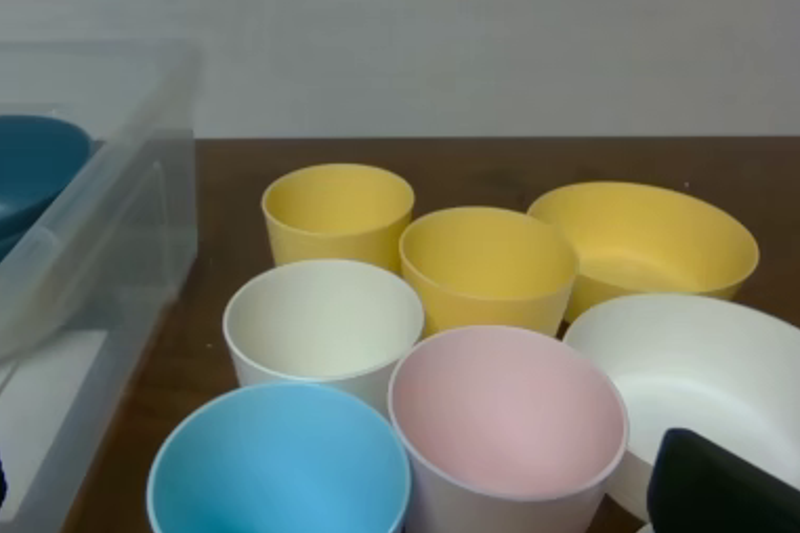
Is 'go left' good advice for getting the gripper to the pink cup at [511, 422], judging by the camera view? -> no
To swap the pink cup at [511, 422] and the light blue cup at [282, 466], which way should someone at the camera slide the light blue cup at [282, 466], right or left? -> right
